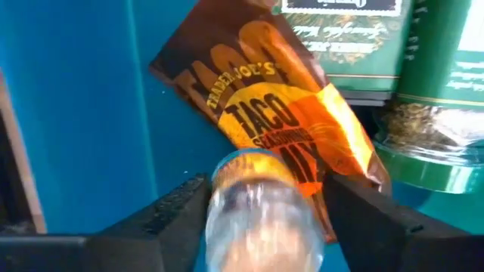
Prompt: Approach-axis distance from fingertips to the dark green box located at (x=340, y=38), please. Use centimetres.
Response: 0.7 centimetres

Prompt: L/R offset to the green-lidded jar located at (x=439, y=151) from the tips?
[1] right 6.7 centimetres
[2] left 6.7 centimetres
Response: 1

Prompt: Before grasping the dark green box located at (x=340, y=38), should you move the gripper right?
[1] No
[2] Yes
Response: 2

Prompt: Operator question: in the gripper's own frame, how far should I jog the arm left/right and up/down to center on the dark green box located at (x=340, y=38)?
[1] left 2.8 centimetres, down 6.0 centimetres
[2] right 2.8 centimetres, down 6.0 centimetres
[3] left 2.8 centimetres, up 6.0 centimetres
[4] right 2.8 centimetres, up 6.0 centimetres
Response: 4

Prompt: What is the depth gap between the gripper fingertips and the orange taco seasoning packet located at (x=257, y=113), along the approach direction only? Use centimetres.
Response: 0.5 centimetres

